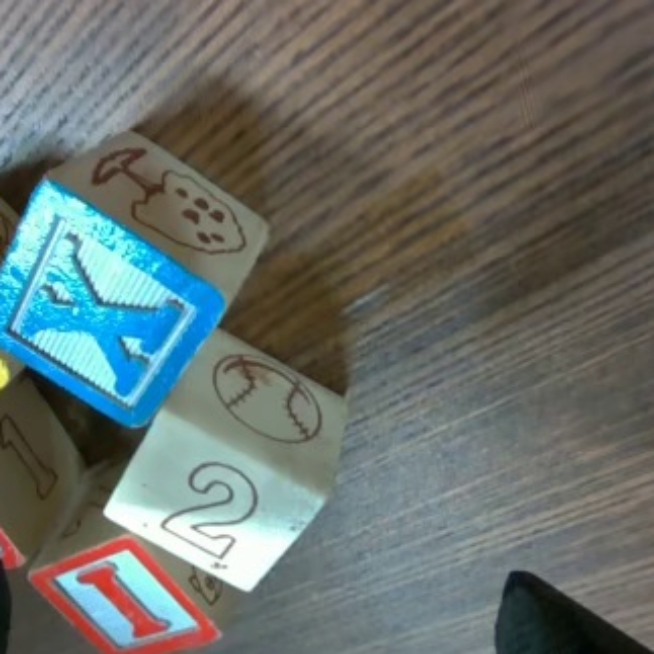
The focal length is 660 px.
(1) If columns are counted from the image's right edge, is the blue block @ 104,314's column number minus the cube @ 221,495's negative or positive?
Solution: Positive
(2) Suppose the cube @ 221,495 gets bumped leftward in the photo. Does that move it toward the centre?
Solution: No
